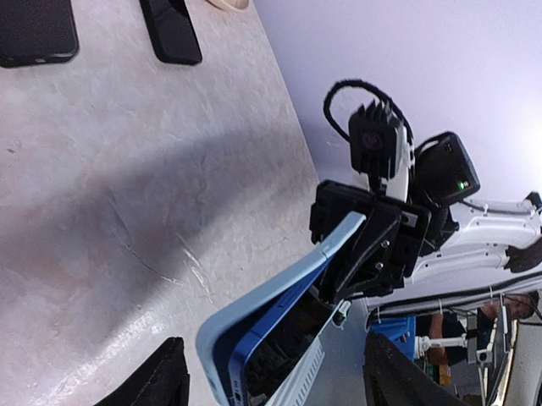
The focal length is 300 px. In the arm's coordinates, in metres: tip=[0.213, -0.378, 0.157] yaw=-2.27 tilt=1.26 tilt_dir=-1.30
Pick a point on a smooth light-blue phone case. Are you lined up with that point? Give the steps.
Smooth light-blue phone case: pixel (271, 296)
Going straight down, the gripper lands at: (201, 348)
Error right in the picture: about 0.025 m
Error up in the picture: about 0.023 m
Picture right, in the arm's axes = (cos(yaw), sin(yaw)) = (cos(-2.27), sin(-2.27)) = (-0.644, -0.765)
Picture up, in the arm's axes = (-sin(yaw), cos(yaw)) = (0.765, -0.644)
Move = error right * picture right + error up * picture up = 0.025 * (-0.644, -0.765) + 0.023 * (0.765, -0.644) = (0.001, -0.034) m
Target = tip + move = (0.213, -0.378) + (0.001, -0.034) = (0.214, -0.412) m
Length of the move = sqrt(0.001^2 + (-0.034)^2) = 0.034 m
Lined up (within 0.02 m)? 0.034 >= 0.02, so no
